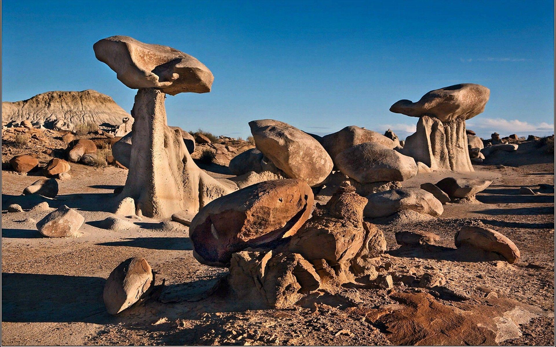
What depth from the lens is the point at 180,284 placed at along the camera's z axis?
4.56 metres

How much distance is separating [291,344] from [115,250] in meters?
3.68

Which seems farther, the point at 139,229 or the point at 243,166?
the point at 243,166

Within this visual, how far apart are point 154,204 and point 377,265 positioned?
4.74 meters

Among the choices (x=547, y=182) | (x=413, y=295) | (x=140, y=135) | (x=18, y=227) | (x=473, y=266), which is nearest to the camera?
(x=413, y=295)

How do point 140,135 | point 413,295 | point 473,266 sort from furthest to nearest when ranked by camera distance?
point 140,135 > point 473,266 > point 413,295

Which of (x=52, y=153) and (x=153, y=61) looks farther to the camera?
(x=52, y=153)

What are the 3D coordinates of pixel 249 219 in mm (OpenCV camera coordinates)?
(-262, 425, 4176)

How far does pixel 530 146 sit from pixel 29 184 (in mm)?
20031

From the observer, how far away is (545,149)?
18828 millimetres

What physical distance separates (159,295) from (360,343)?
194cm

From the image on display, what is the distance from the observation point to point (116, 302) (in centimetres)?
378

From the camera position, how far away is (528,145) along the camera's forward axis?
20953 mm

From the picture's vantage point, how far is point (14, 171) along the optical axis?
13062mm

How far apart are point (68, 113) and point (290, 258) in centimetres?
3069

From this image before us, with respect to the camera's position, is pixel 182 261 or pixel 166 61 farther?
pixel 166 61

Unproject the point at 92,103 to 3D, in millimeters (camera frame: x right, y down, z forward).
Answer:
(-13358, -5078, 32688)

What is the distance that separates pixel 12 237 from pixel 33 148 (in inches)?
425

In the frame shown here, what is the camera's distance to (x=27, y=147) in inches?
623

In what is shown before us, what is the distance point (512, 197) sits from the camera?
10586 mm

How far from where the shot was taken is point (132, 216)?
305 inches

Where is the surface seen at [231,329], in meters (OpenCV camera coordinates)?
(-0.33, 1.10, 3.21)

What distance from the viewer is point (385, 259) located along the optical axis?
4492 millimetres
